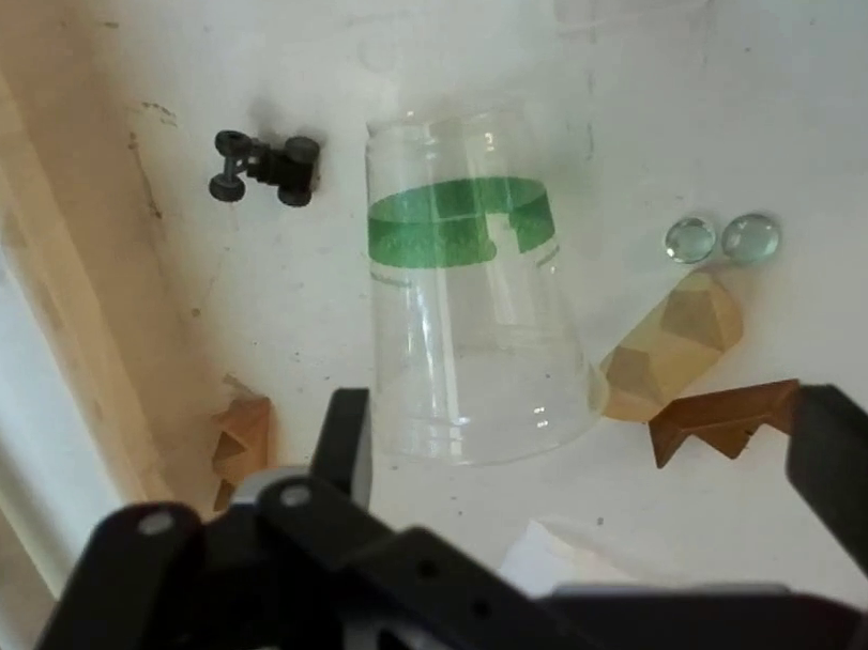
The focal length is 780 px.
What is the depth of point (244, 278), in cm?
33.9
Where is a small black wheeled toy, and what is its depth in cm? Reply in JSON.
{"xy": [269, 167], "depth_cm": 29.3}
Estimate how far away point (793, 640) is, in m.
0.088
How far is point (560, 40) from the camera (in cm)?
26.6
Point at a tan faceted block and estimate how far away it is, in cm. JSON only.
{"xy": [673, 346], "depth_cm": 30.4}
